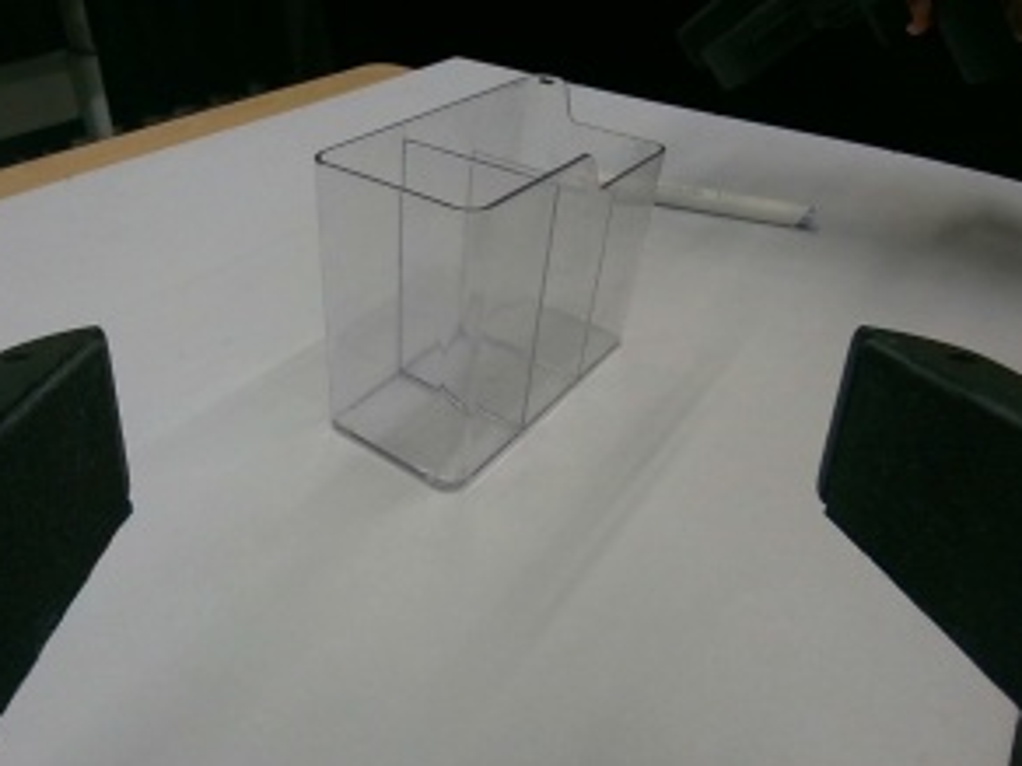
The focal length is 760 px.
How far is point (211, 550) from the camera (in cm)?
23.4
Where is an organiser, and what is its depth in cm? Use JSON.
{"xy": [481, 288], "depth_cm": 21.2}
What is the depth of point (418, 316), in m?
0.226
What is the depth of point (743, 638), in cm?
21.1
